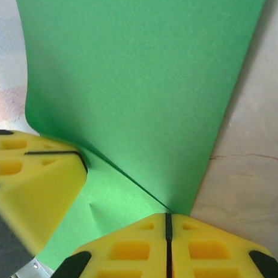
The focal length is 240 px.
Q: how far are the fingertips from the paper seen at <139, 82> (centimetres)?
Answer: About 5.6 centimetres.
